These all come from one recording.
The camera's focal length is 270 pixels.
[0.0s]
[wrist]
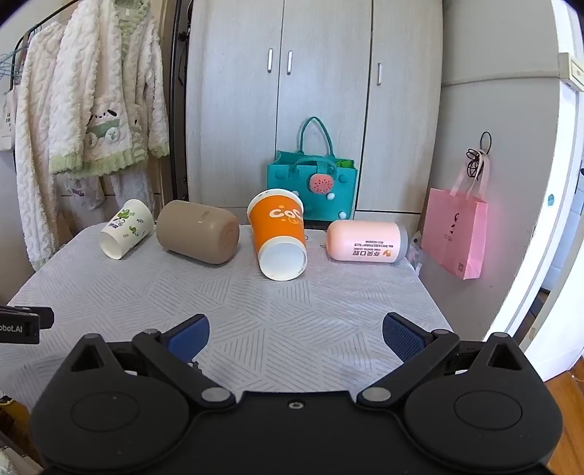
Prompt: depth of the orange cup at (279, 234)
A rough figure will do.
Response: 33 cm

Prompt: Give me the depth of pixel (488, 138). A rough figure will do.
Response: 70 cm

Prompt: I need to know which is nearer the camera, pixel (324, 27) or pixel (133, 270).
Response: pixel (133, 270)

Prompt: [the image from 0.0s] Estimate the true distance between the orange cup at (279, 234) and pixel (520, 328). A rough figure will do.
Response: 94 cm

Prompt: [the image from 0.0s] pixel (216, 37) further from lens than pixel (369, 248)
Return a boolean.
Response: true

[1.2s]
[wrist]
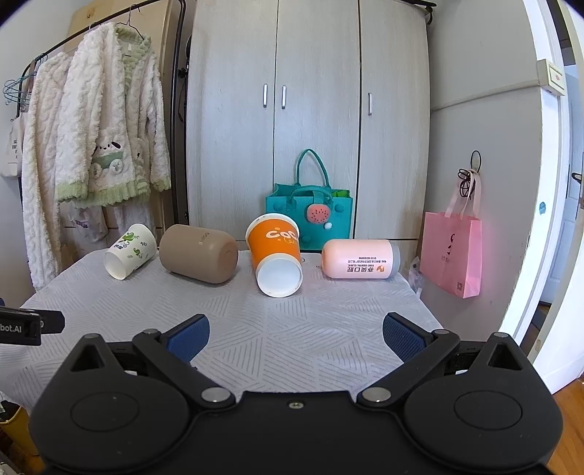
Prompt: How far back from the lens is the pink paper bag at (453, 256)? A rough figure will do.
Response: 83 cm

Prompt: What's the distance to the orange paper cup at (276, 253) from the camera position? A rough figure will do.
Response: 35 cm

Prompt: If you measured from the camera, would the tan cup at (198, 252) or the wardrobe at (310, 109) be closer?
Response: the tan cup

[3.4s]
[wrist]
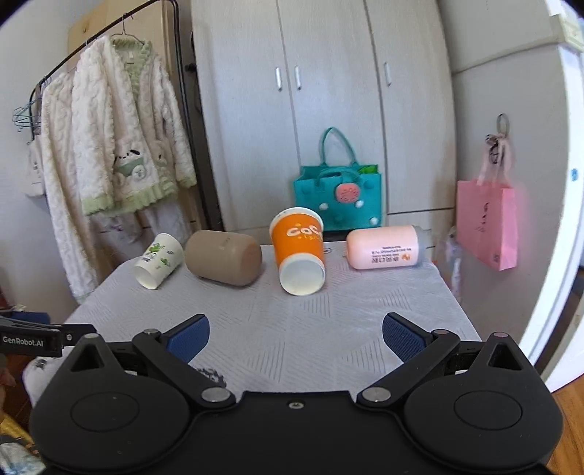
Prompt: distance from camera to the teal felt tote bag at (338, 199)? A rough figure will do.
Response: 86 cm

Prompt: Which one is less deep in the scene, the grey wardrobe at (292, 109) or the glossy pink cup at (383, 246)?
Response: the glossy pink cup

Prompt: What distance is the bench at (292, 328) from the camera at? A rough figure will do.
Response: 30 cm

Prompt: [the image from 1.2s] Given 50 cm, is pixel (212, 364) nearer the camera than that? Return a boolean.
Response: true

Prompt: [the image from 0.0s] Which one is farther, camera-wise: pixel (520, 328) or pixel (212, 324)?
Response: pixel (520, 328)

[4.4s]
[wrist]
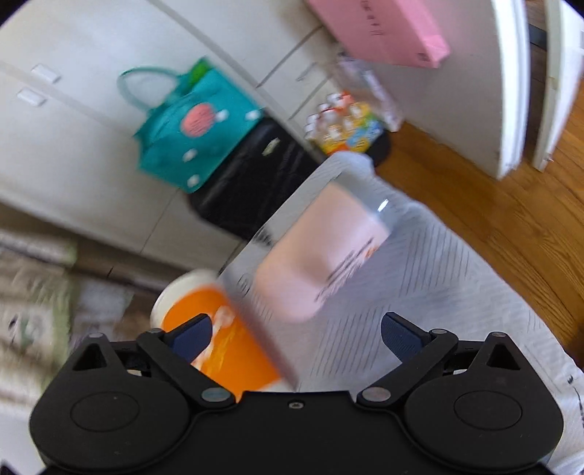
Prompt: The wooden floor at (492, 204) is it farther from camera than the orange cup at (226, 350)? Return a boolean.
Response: true

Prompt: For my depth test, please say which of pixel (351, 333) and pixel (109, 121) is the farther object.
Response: pixel (109, 121)

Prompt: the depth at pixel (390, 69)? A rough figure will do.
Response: 71 cm

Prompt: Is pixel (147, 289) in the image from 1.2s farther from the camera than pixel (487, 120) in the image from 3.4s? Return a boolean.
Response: false

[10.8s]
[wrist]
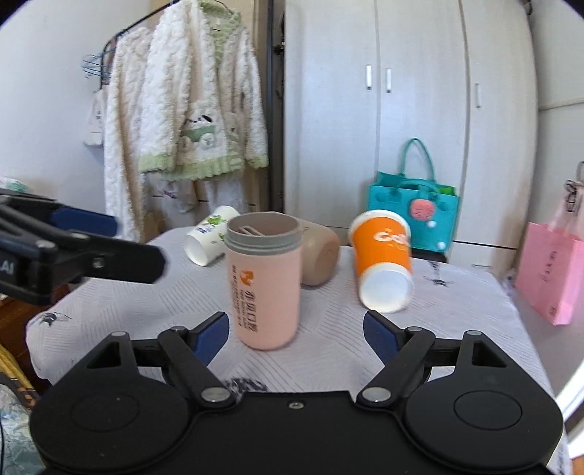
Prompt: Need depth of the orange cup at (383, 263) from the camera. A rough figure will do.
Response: 28 cm

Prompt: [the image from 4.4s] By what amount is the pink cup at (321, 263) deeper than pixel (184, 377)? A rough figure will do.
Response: 12 cm

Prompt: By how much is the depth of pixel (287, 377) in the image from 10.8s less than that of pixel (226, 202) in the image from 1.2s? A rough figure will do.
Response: 85 cm

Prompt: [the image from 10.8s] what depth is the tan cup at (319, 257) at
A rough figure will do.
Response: 31 cm

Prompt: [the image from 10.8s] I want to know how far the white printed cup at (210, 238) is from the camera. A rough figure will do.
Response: 37 cm

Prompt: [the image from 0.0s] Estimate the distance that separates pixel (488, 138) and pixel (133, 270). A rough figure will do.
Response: 105 cm

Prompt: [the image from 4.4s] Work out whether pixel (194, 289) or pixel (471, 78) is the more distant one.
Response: pixel (471, 78)

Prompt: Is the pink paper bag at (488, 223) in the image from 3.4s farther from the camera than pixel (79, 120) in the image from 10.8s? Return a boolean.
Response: false

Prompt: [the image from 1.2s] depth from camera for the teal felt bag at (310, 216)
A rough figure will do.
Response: 90 cm

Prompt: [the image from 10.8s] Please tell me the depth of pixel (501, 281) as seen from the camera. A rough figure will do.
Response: 92 cm

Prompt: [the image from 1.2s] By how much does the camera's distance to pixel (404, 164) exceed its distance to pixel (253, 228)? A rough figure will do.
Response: 66 cm

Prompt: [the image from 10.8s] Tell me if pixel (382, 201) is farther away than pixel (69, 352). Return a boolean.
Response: true

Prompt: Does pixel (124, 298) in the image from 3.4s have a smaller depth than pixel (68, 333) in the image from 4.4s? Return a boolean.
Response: true

